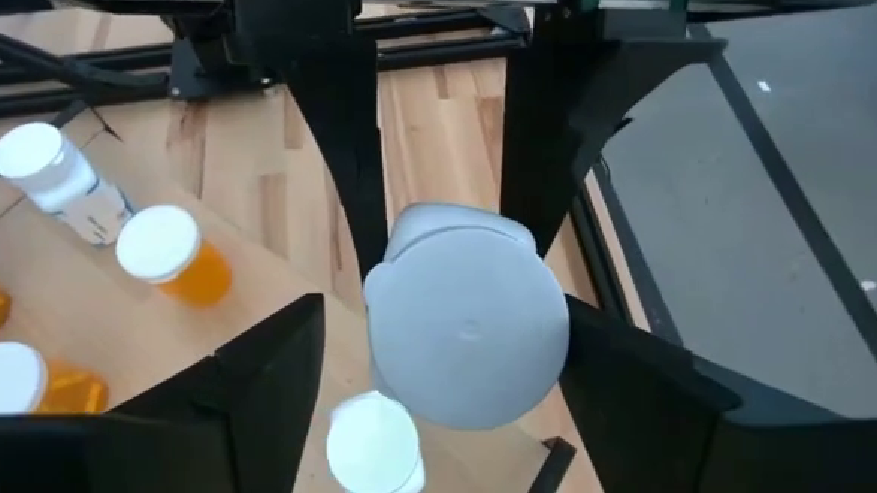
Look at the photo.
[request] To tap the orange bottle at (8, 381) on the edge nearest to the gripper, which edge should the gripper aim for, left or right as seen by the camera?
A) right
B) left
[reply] A
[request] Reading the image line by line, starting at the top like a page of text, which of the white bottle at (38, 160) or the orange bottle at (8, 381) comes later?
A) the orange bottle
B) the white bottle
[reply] A
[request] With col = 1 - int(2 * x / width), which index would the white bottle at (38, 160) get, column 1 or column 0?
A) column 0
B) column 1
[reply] B
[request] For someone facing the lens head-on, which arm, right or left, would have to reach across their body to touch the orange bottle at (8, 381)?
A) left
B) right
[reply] A
